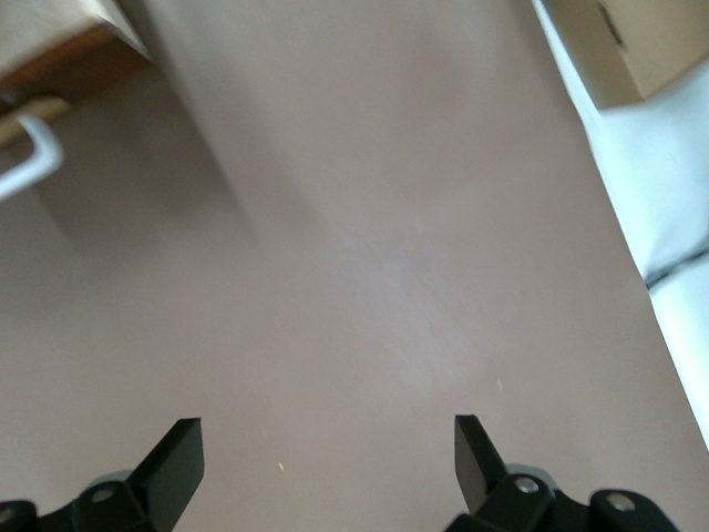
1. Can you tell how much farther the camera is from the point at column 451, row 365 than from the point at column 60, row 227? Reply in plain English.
80 mm.
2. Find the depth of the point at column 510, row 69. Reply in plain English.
I'd estimate 458 mm.
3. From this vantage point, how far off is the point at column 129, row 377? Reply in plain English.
Roughly 464 mm from the viewpoint.
